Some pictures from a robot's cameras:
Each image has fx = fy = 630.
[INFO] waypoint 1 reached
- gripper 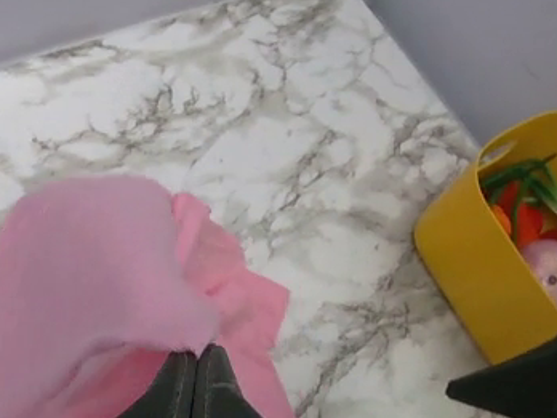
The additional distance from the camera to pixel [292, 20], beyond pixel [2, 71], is 19.0 cm.
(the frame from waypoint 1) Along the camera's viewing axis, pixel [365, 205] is 65.2 cm out.
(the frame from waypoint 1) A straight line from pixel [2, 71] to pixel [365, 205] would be 36.7 cm long.
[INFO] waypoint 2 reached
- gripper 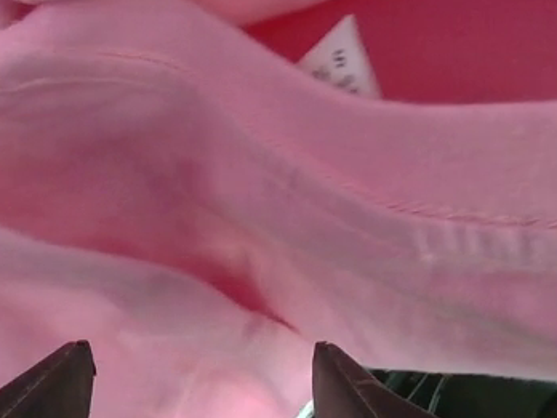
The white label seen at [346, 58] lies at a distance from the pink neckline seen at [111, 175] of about 7.0 cm.
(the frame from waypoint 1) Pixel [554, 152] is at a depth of 69.1 cm.
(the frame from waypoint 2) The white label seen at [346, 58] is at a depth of 12.4 cm.
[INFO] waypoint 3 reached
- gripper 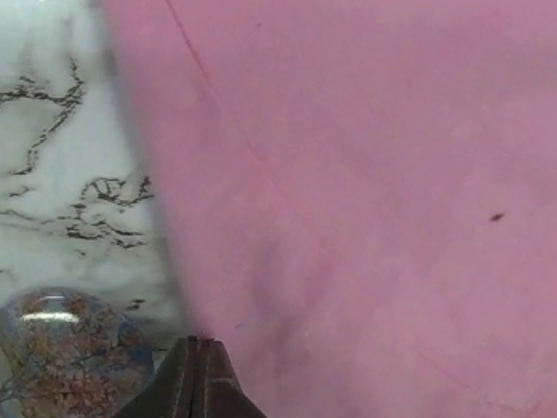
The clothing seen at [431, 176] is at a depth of 15.9 cm.
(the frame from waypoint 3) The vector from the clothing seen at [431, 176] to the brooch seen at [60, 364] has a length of 10.1 cm.
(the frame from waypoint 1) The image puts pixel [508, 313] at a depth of 56.6 cm.
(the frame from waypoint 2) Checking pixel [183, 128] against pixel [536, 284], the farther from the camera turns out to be pixel [183, 128].
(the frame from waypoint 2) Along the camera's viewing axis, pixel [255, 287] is 17.5 cm out.
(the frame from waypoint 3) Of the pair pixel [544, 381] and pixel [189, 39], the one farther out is pixel [544, 381].
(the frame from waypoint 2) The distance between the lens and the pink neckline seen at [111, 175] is 16.1 cm.
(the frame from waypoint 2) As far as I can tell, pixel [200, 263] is 17.4 cm from the camera.
